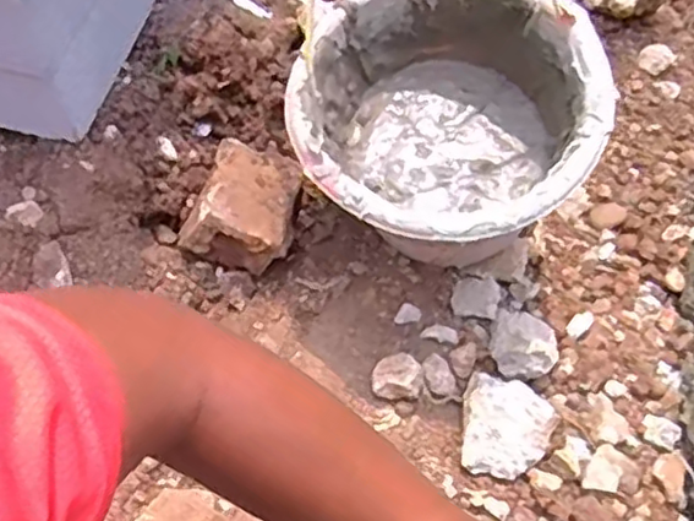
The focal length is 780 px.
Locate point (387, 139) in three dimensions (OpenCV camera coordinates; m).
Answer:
(0.041, -0.122, 0.788)

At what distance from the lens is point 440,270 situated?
82.7 cm

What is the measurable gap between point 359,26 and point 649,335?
1.404 feet

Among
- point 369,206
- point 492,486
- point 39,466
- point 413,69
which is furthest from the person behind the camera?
point 413,69

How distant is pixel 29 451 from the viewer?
8.68 inches

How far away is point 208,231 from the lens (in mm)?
764

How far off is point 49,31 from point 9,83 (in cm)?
7.9

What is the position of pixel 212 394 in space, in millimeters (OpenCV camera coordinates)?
(-54, 54, 311)

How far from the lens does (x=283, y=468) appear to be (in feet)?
1.107

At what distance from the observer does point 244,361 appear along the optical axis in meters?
0.318

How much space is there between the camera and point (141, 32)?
2.593ft

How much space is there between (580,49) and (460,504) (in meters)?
0.425

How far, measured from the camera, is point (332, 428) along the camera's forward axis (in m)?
0.347

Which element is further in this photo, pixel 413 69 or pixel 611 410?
pixel 413 69

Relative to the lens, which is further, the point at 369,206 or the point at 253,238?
the point at 253,238

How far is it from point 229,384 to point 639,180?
0.699m

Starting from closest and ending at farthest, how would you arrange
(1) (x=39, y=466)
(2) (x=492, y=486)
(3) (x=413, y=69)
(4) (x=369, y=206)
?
(1) (x=39, y=466)
(4) (x=369, y=206)
(2) (x=492, y=486)
(3) (x=413, y=69)

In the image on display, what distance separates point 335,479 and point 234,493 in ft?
0.155

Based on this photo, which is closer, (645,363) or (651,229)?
(645,363)

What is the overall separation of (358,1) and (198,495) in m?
0.491

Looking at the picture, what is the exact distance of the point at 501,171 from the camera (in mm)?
764

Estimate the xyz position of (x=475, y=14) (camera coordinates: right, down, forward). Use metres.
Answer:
(0.124, -0.237, 0.759)

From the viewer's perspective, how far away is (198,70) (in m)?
0.810
